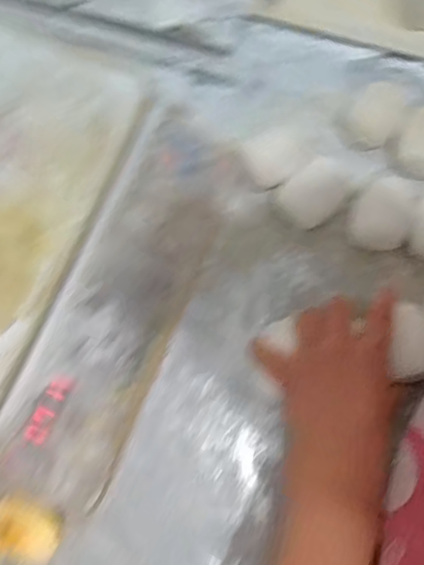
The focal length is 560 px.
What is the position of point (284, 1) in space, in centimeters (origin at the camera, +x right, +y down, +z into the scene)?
(7.3, -28.6, 54.3)

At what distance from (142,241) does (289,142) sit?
0.16 meters

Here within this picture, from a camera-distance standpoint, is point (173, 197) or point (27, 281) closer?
point (27, 281)

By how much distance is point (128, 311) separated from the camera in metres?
0.46

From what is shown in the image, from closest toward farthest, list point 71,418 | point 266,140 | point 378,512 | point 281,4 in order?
point 378,512, point 71,418, point 266,140, point 281,4

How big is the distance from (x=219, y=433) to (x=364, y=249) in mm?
203

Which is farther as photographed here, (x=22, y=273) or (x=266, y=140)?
(x=266, y=140)

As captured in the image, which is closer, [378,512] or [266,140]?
[378,512]

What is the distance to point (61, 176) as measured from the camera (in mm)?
429

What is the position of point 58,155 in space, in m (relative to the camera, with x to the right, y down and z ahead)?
(-0.115, -0.097, 0.431)

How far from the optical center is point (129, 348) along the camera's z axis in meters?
0.46

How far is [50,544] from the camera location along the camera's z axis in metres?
0.45

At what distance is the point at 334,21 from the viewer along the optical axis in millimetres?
540

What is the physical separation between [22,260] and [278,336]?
201mm

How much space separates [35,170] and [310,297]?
24.9 centimetres

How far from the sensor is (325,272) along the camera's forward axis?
1.623ft

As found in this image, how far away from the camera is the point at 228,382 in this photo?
476mm

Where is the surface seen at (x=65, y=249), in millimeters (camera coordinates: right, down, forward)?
(-107, -25, 427)

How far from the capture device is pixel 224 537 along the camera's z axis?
459mm

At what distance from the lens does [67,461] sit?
1.466 ft

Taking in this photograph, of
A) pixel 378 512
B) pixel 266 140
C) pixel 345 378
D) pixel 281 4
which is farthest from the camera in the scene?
pixel 281 4

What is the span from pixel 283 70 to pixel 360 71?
0.08 metres

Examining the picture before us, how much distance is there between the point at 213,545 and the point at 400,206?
321 mm
